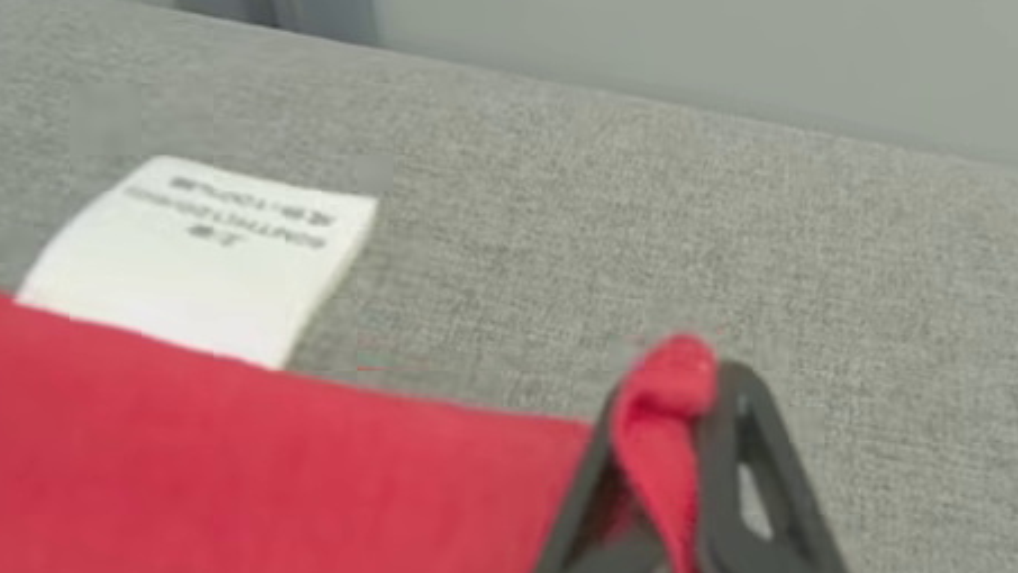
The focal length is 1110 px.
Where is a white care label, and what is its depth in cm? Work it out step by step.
Pixel: (201, 257)
Endpoints: (69, 223), (336, 285)
Span in the image = √((336 - 69)² + (285 - 223)²) = 274 px
Physical span ≈ 4.7 cm
Distance = focal length × physical span / span in the image = 1110 × 4.7 / 274 = 19.0 cm
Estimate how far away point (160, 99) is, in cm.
21.6
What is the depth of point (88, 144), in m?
0.203
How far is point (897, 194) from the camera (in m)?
0.226
